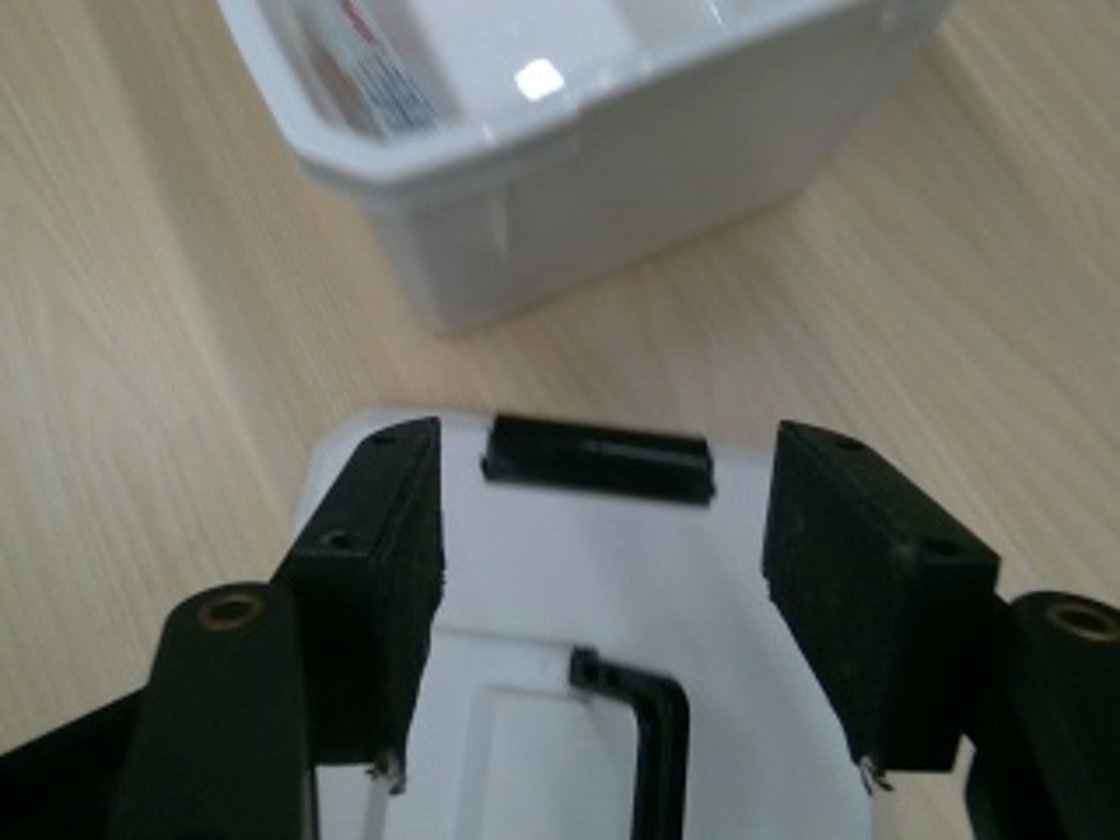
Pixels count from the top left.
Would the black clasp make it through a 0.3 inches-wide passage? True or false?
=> False.
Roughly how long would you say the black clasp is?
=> Approx. 2.7 inches.
